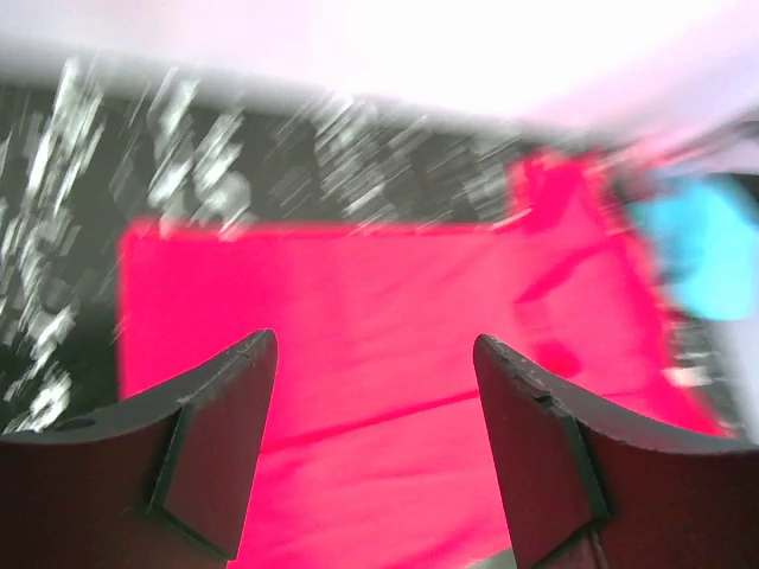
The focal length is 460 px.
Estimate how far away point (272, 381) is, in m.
0.146
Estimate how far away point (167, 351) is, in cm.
34.7
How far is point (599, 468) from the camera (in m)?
0.068
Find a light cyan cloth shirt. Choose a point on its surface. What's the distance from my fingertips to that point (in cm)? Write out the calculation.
Where the fingertips would meet: pixel (375, 349), depth ≈ 14.9 cm
Light cyan cloth shirt: pixel (700, 224), depth ≈ 64.2 cm
Forward = object depth − fingertip depth = 64.2 − 14.9 = 49.3 cm
Right of the fingertips ≈ 45.0 cm
Down from the fingertips ≈ -11.0 cm
Total distance = √(forward² + right² + down²) = √(49.3² + 45.0² + (-11.0)²) = 67.6 cm
